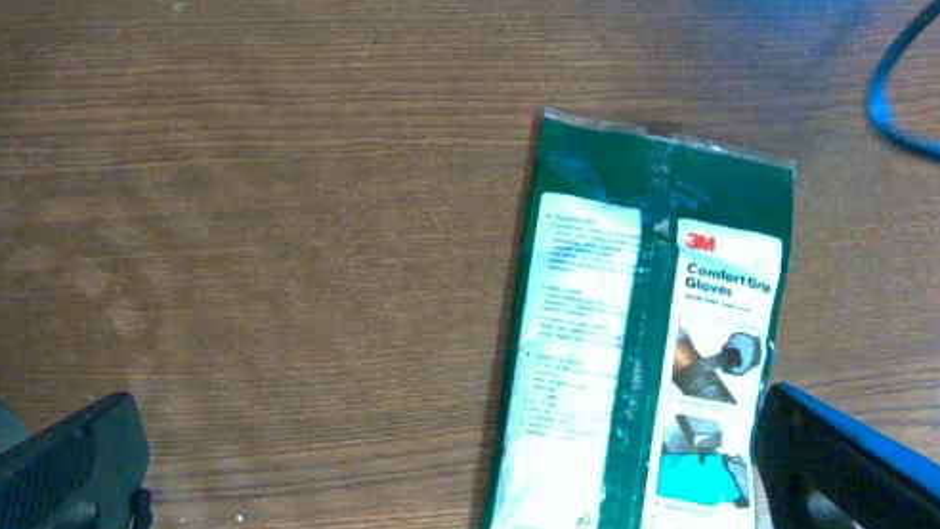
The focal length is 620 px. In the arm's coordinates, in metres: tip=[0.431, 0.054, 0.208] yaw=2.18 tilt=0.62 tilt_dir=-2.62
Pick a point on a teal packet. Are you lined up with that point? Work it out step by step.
Teal packet: at (658, 222)
Where the gripper would land if lowered straight down: (425, 343)
Error right in the picture ~ 0.118 m
Error up in the picture ~ 0.062 m
Picture right, in the arm's axes = (cos(yaw), sin(yaw)) = (cos(2.18), sin(2.18)) = (-0.572, 0.820)
Picture up, in the arm's axes = (-sin(yaw), cos(yaw)) = (-0.820, -0.572)
Move = error right * picture right + error up * picture up = 0.118 * (-0.572, 0.820) + 0.062 * (-0.820, -0.572) = (-0.118, 0.061) m
Target = tip + move = (0.431, 0.054) + (-0.118, 0.061) = (0.313, 0.115) m
Distance to move = sqrt((-0.118)**2 + 0.061**2) = 0.133 m
Lined up (within 0.02 m)? 0.133 >= 0.02, so no
